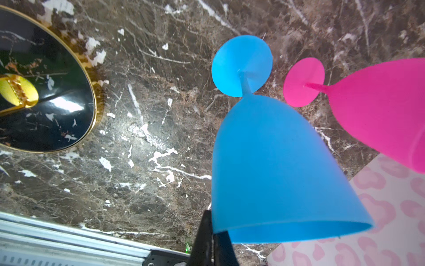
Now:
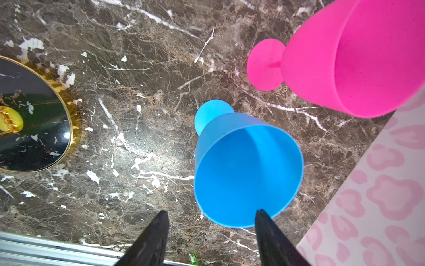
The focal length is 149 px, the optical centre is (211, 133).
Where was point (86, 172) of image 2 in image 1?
[99, 158]
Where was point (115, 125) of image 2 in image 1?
[140, 115]
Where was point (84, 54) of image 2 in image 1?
[121, 31]
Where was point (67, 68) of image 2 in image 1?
[98, 43]
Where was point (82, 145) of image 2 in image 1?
[100, 131]
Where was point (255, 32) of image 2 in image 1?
[301, 47]
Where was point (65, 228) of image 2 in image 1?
[65, 211]
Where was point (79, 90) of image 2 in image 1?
[107, 71]
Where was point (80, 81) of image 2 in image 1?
[110, 61]
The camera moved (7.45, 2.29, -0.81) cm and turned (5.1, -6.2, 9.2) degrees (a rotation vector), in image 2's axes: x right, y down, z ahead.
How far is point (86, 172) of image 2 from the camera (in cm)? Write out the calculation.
In image 1: (99, 158)
Lens distortion: small
Without the rotation = (99, 158) rotated by (-5.1, 6.2, -9.2) degrees = (126, 185)
Shift in x = 126 - 86 = 40 px
Pixels from centre = 126 - 211 = -85 px
Depth = (focal length · move right - pixels from centre · move ahead) / shift = (149 · 7.45 - (-85) · (-0.81)) / 40 = (1110.05 - 68.85) / 40 = 1041.2 / 40 = 26.0 cm
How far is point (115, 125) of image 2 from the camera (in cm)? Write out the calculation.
In image 1: (140, 115)
Lens distortion: small
Without the rotation = (140, 115) rotated by (-5.1, 6.2, -9.2) degrees = (158, 139)
Shift in x = 158 - 115 = 43 px
Pixels from centre = 158 - 211 = -53 px
Depth = (focal length · move right - pixels from centre · move ahead) / shift = (149 · 7.45 - (-53) · (-0.81)) / 43 = (1110.05 - 42.93) / 43 = 1067.12 / 43 = 24.8 cm
